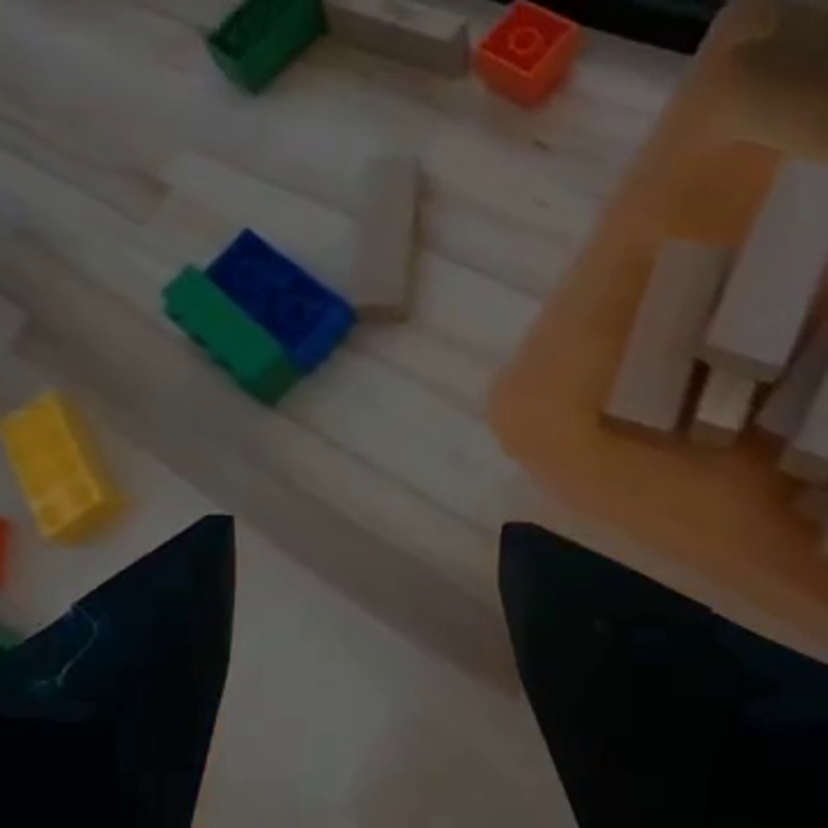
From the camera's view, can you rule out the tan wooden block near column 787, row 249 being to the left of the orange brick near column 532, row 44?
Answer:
yes
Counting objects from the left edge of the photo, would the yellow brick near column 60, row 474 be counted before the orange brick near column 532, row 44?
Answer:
yes
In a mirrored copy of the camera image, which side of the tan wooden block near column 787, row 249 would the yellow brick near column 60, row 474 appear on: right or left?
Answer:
right
